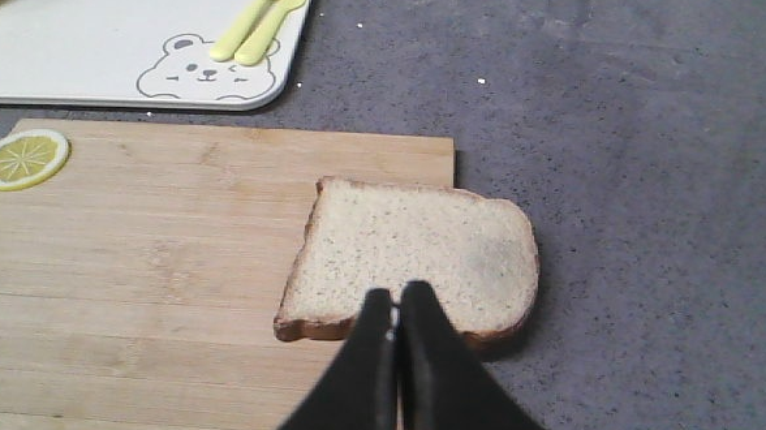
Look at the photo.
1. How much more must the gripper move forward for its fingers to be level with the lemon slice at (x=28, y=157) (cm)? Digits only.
31.6
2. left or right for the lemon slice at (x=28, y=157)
left
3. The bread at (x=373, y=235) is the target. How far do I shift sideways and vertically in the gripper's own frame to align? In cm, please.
1.7 left; 10.2 down
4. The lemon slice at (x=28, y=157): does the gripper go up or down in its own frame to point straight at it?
down
